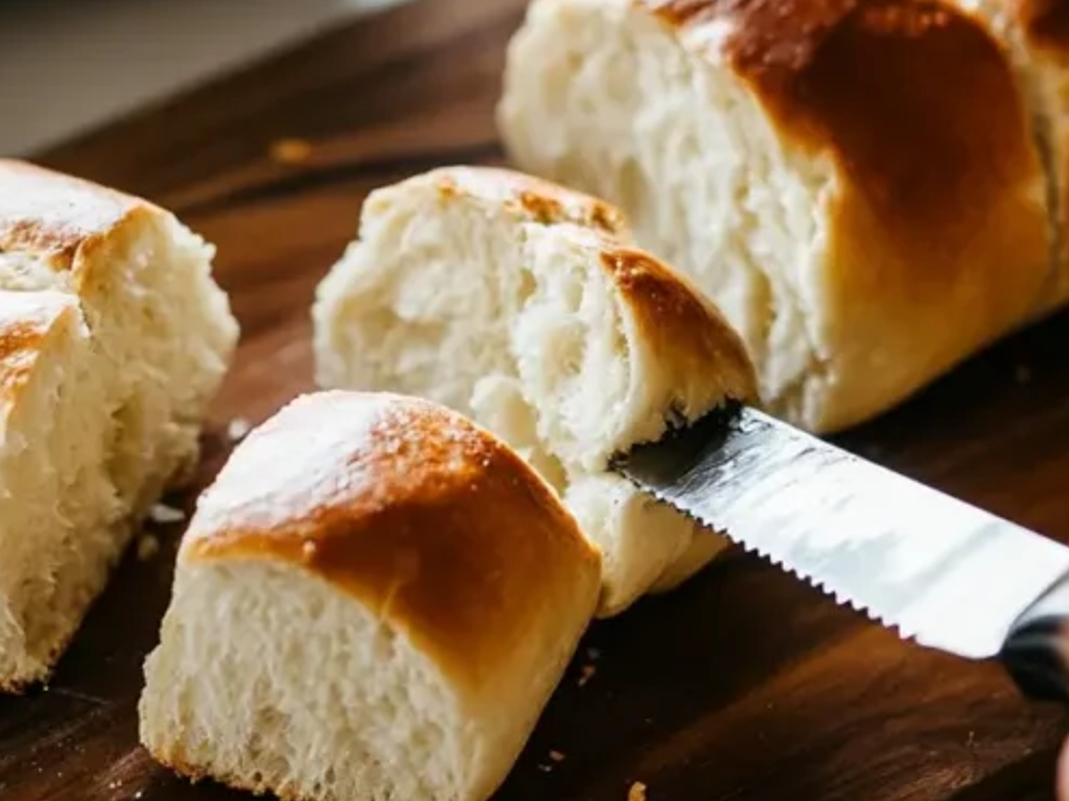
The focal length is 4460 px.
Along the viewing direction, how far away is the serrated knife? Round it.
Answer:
Roughly 0.84 meters.
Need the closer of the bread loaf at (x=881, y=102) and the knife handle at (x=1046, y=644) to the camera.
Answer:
The knife handle.
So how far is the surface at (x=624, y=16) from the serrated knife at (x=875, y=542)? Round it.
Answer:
Roughly 0.16 meters.
